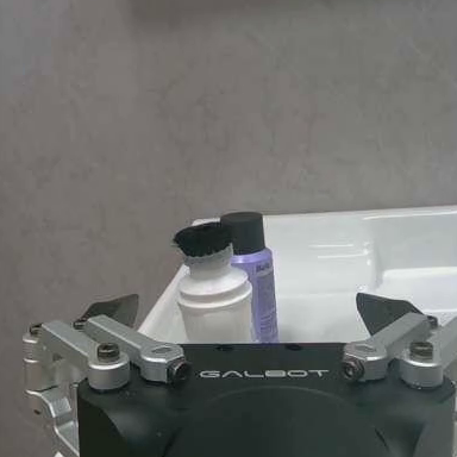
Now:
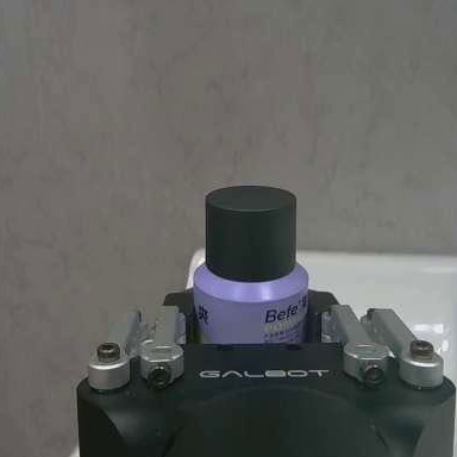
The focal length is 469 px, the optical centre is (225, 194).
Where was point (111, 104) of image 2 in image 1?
[125, 118]
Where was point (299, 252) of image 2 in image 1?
[267, 217]
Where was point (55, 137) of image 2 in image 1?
[82, 145]
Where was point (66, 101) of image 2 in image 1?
[90, 118]
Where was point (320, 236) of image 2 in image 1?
[281, 203]
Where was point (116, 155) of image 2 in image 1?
[129, 155]
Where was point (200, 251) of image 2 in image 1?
[195, 222]
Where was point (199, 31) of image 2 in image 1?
[188, 64]
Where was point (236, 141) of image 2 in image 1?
[218, 140]
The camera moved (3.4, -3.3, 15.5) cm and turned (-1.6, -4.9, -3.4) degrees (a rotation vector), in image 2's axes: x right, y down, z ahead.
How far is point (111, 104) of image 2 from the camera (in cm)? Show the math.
In image 1: (125, 118)
Lens distortion: small
With the camera's turn undone = (125, 118) rotated by (1.6, 4.9, 3.4) degrees = (171, 101)
Shift in x = 171 - 111 = 60 px
Pixels from centre = 171 - 225 = -54 px
Depth = (focal length * move right - pixels from centre * move ahead) / shift = (469 * 3.4 - (-54) * 15.5) / 60 = (1594.6 - (-837)) / 60 = 2431.6 / 60 = 40.5 cm
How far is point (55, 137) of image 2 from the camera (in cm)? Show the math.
In image 1: (82, 145)
Lens distortion: small
With the camera's turn undone = (82, 145) rotated by (1.6, 4.9, 3.4) degrees = (128, 126)
Shift in x = 128 - 55 = 73 px
Pixels from centre = 128 - 225 = -97 px
Depth = (focal length * move right - pixels from centre * move ahead) / shift = (469 * 3.4 - (-97) * 15.5) / 73 = (1594.6 - (-1503.5)) / 73 = 3098.1 / 73 = 42.4 cm
